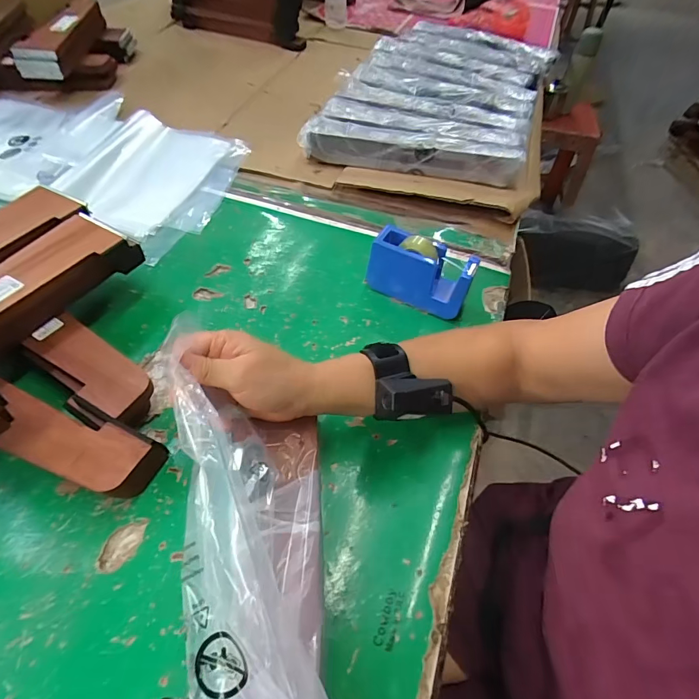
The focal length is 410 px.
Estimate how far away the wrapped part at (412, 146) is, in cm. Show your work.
Opposite edges: (300, 136), (517, 173)
Actual size ~ 38.0 cm
Size in pixels = sqrt((517 - 300)**2 + (173 - 136)**2) = 220 px
Distance = focal length * actual size / size in pixels = 410 * 38.0 / 220 = 70.8 cm
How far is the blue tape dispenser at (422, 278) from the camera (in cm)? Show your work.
Opposite edges: (369, 252), (469, 290)
Actual size ~ 13.6 cm
Size in pixels = sqrt((469 - 369)**2 + (290 - 252)**2) = 107 px
Distance = focal length * actual size / size in pixels = 410 * 13.6 / 107 = 52.1 cm
